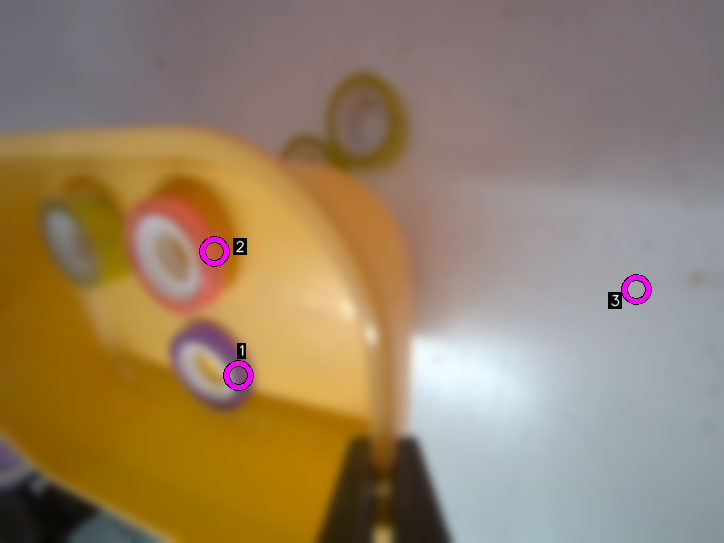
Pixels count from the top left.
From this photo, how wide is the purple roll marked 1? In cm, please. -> ~5.4 cm
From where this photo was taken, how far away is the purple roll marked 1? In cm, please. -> ~18.5 cm
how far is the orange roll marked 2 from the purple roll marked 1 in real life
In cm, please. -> ~7.3 cm
